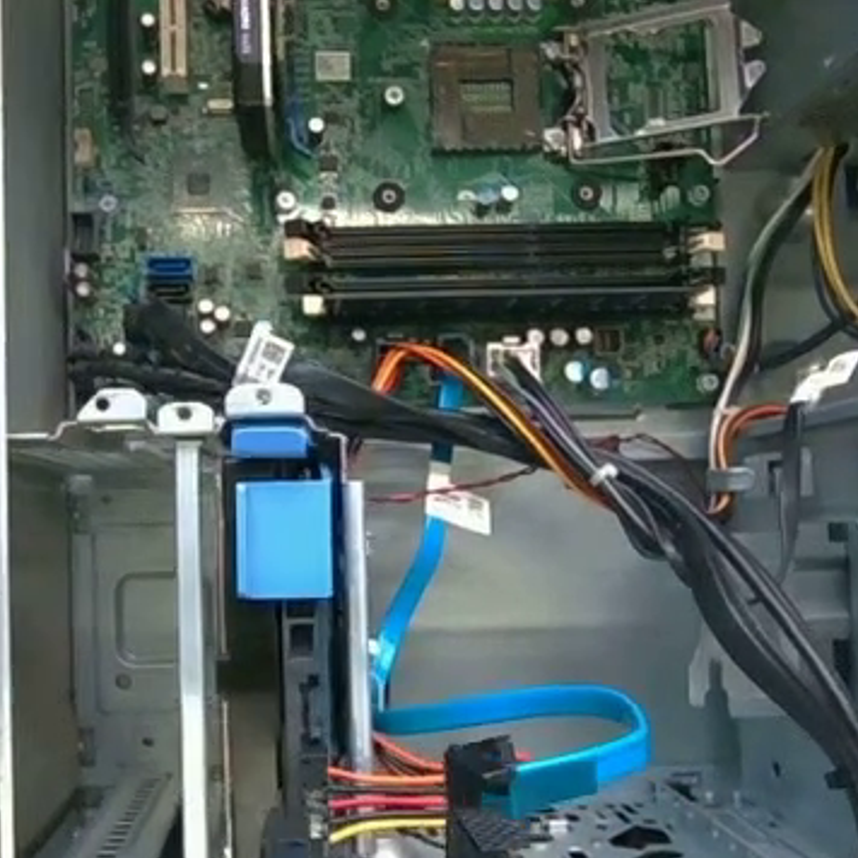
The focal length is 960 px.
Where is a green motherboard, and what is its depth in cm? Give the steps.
Location: (372, 189)
Edge pixels: (68, 153), (695, 153)
Size in the image = 695 - 68 = 627 px
Real size ~ 23.0 cm
Distance = focal length * real size / size in the image = 960 * 23.0 / 627 = 35.2 cm
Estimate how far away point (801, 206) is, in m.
0.352
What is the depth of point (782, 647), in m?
0.261
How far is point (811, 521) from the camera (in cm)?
30.0
